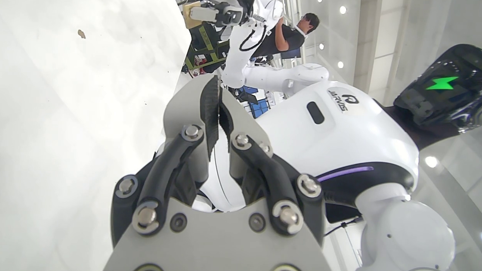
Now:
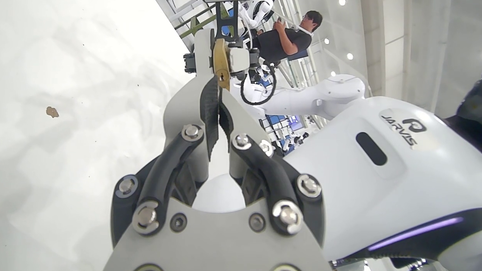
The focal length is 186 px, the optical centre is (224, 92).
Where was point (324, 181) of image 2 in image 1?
[276, 135]
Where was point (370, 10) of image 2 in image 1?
[366, 22]
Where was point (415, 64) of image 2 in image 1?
[398, 81]
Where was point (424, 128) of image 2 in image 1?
[357, 101]
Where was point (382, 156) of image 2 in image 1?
[321, 118]
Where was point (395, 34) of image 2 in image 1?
[386, 50]
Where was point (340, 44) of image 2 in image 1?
[334, 51]
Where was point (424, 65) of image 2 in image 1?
[406, 83]
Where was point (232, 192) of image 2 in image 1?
hidden
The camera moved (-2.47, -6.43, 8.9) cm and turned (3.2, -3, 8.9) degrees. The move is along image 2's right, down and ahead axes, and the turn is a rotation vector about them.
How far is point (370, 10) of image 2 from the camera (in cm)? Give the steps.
Same point in image 1: (366, 22)
Lens distortion: too large to triangulate
Estimated depth ≈ 374.5 cm
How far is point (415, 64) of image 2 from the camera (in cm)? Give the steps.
Same point in image 1: (398, 81)
Lens distortion: too large to triangulate
Estimated depth ≈ 351.2 cm
